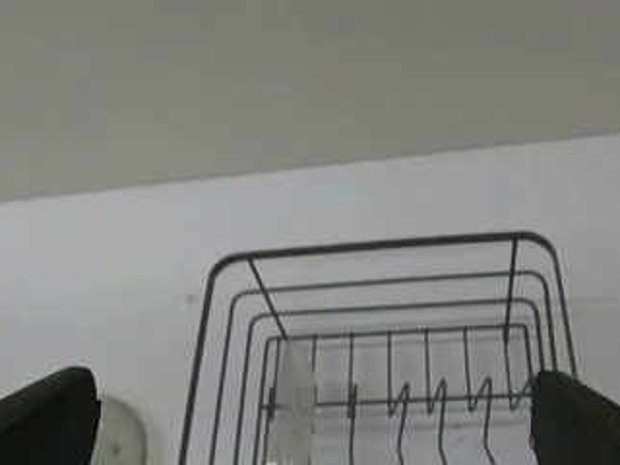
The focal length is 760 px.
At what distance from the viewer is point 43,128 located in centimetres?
73.5

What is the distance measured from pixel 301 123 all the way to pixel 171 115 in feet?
0.391

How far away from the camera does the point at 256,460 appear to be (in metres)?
0.581

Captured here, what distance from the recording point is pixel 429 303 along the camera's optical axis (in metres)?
0.632

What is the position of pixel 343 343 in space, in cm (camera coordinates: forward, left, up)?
(62.8, -2.8, -9.3)

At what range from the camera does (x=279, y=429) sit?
59.0 centimetres

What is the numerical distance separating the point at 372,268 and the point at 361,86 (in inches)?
6.26

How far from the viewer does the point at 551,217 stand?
66.4 cm

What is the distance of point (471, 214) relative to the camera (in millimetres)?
685

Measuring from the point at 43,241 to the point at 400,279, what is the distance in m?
0.369

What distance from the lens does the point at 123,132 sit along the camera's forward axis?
73.5 cm

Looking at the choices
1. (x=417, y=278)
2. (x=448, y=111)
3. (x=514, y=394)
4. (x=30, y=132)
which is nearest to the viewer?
(x=514, y=394)

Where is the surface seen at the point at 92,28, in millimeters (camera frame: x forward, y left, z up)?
(639, 177, 166)

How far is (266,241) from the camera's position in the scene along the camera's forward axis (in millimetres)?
715

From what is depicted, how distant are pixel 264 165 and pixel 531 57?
27.2 cm

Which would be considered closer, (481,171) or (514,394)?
(514,394)

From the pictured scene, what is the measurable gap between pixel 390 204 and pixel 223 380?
22.4 cm

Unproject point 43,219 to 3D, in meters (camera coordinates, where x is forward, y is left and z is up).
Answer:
(0.795, 0.274, 0.012)

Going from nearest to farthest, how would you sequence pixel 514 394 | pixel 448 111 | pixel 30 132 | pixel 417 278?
pixel 514 394
pixel 417 278
pixel 448 111
pixel 30 132

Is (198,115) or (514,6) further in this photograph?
(198,115)

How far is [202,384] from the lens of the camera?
63.5 centimetres

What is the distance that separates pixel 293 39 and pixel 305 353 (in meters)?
0.258

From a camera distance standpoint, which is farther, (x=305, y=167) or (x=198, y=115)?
(x=305, y=167)
